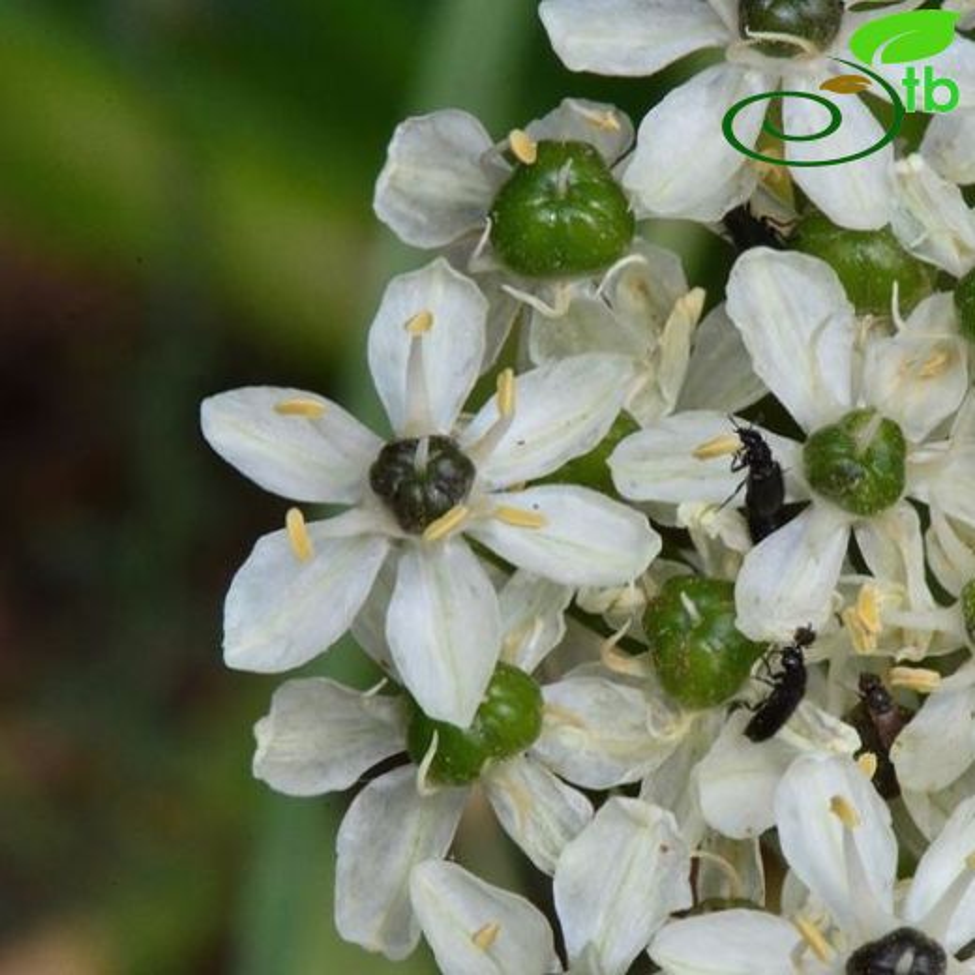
What's the distance between the white petal located at (x=572, y=537) and the small black insect located at (x=760, y=482) (centimetres)? Answer in JSON. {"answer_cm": 0.8}
Looking at this photo, what's the depth of the green seed capsule located at (x=561, y=214) (centimetres)? Answer in JSON. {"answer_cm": 15.0}
Under 30 centimetres from the camera, the white petal located at (x=572, y=537)? Answer in JSON. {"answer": true}
